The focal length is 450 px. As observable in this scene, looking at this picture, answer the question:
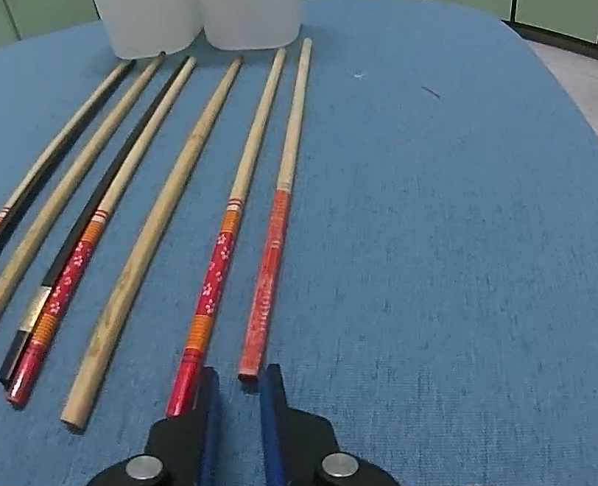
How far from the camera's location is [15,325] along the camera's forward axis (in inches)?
5.70

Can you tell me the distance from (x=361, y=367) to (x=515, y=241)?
81 mm

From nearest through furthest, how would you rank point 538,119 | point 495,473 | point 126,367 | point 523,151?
point 495,473
point 126,367
point 523,151
point 538,119

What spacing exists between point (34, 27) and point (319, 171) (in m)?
1.730

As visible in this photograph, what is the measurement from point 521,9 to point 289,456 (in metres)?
1.930

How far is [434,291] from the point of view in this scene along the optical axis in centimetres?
14.7

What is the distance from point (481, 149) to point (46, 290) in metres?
0.199

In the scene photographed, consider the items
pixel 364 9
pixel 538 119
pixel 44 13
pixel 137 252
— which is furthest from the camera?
pixel 44 13

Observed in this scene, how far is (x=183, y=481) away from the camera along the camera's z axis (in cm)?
6.7

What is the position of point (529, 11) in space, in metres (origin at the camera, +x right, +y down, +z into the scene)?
(0.950, -0.920, 1.465)

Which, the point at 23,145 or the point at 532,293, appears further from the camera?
the point at 23,145

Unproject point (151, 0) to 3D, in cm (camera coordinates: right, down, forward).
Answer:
(-9.6, -16.9, 26.7)

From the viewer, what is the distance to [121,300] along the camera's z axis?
0.146 m

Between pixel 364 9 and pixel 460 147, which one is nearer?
pixel 460 147

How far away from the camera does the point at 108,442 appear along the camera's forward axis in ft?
0.375

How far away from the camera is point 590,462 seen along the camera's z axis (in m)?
0.100

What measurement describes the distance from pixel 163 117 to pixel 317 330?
0.513 ft

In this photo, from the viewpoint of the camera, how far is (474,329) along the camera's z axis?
135mm

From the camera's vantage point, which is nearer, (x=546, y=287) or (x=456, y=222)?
(x=546, y=287)

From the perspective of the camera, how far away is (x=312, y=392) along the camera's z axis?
0.125m

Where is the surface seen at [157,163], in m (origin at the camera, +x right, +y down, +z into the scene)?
(-0.067, -0.039, 0.207)

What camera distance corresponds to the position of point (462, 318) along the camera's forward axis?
0.454 ft

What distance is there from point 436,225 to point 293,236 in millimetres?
55
